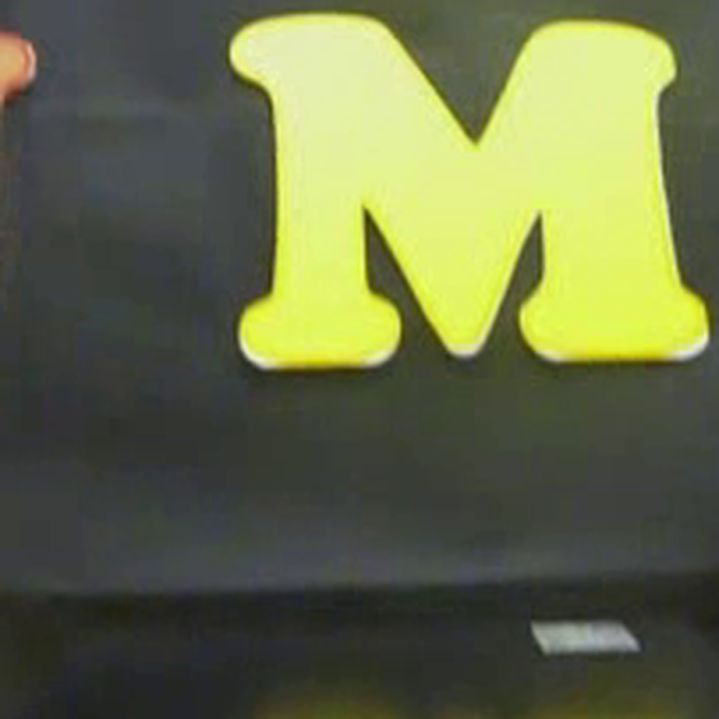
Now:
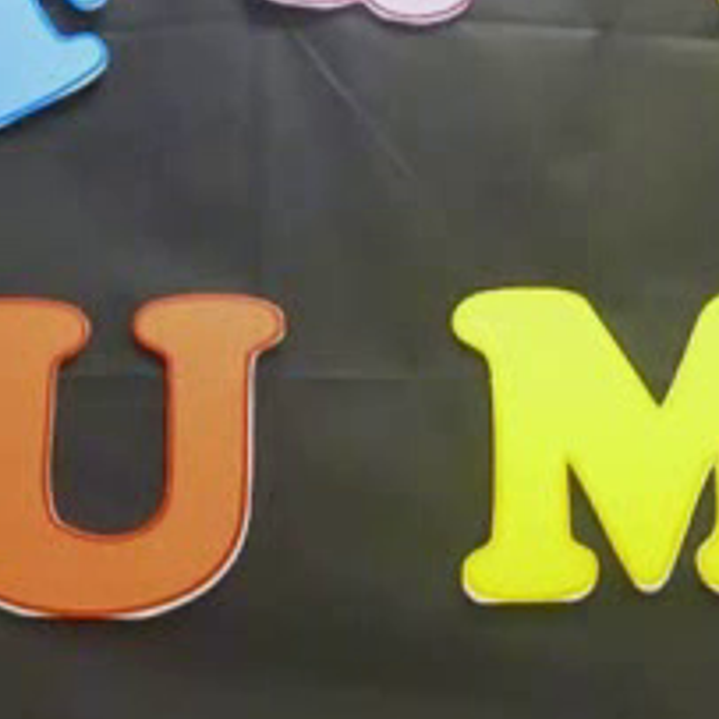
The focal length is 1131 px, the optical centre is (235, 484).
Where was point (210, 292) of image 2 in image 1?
out of view
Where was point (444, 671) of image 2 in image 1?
[224, 450]
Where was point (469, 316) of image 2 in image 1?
[250, 47]
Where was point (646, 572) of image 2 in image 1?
[459, 333]
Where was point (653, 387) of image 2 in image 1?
[467, 124]
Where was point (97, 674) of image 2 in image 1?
out of view
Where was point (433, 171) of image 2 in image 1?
out of view
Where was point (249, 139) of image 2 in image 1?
out of view
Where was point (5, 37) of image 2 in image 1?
out of view
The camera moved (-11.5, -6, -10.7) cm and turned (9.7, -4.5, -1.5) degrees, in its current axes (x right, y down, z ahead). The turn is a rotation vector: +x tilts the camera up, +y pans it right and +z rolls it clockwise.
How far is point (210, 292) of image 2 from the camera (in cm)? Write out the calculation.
Same point in image 1: out of view, so can't triangulate
Depth: about 93.0 cm
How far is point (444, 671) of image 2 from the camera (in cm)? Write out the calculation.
Same point in image 1: (224, 450)
Lens distortion: too large to triangulate
Depth: about 86.1 cm
